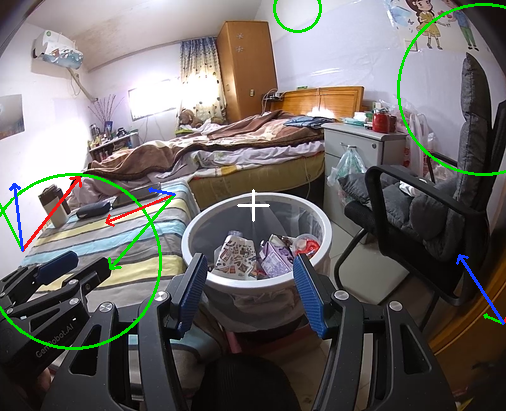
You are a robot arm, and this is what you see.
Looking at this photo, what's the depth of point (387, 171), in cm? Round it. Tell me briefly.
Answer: Around 32cm.
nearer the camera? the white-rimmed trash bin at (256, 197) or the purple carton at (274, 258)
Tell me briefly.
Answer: That's the purple carton.
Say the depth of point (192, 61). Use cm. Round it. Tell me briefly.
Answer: 220cm, roughly.
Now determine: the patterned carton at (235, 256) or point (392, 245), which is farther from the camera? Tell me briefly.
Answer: I'd go with point (392, 245).
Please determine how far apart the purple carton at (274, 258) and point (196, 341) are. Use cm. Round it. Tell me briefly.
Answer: approx 16cm
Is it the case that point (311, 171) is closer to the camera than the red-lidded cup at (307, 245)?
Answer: no
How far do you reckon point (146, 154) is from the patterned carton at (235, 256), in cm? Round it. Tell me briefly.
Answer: ~98cm
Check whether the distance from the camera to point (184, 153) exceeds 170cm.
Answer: no
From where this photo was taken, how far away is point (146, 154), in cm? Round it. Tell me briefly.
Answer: Somewhere near 100cm.
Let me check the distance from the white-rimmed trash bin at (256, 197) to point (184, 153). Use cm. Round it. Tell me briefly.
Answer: The distance is about 71cm.
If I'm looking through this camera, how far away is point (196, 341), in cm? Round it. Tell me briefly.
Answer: 19cm.
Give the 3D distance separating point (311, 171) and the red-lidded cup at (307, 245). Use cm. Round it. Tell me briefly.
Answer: I'd say 85cm.
